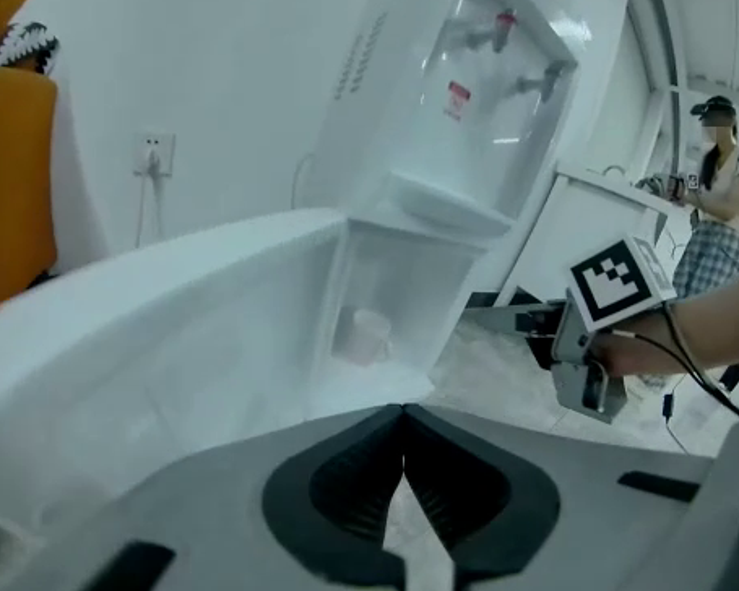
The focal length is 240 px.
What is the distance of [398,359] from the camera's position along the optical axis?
0.560 m

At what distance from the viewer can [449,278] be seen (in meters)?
0.445

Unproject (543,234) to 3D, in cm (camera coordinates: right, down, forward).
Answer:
(79.1, -27.9, 93.7)

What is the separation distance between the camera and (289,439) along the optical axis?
7.9 cm

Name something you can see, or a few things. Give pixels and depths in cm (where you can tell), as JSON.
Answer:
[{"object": "person", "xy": [715, 223]}, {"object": "pale cup", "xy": [363, 333], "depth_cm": 48.9}]

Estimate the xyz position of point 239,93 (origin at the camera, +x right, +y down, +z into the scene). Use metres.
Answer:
(-0.270, -0.394, 0.378)

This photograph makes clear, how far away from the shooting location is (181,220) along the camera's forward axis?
47.1cm

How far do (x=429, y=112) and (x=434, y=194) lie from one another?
0.100m

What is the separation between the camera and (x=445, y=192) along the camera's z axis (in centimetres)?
23.7

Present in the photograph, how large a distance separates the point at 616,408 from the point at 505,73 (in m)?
0.418

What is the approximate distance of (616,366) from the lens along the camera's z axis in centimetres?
14.8

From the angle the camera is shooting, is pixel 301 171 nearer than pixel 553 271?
Yes

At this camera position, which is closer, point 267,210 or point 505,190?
point 505,190

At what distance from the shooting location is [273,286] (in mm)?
162

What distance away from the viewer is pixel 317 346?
0.341 m

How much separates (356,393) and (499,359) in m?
0.599

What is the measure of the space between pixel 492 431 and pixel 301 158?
0.592 meters

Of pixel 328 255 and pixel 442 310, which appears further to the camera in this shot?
pixel 442 310
